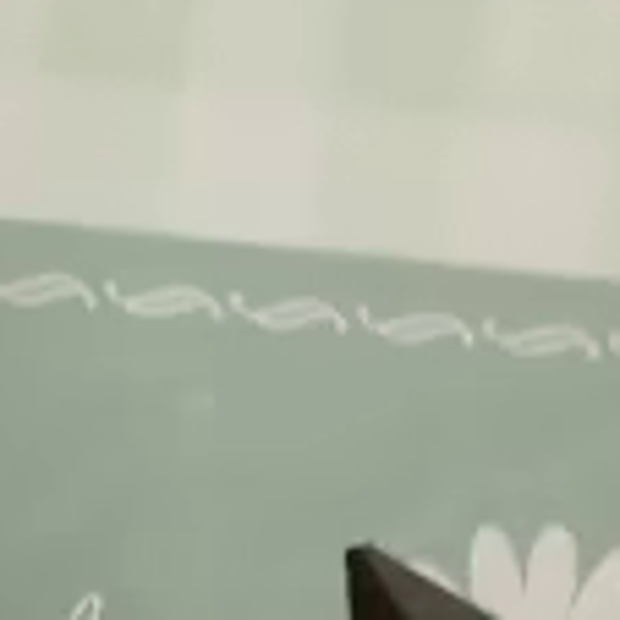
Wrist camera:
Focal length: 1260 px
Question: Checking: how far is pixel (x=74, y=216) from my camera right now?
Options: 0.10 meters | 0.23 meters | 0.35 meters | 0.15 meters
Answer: 0.35 meters

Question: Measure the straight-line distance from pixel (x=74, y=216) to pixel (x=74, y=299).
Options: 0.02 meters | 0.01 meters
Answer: 0.02 meters

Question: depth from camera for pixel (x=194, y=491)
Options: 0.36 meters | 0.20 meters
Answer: 0.36 meters

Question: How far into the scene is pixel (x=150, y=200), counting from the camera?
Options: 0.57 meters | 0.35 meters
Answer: 0.35 meters

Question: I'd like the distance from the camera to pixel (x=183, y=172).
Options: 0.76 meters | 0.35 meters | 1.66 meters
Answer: 0.35 meters

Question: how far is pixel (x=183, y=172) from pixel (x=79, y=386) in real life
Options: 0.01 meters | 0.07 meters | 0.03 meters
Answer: 0.07 meters

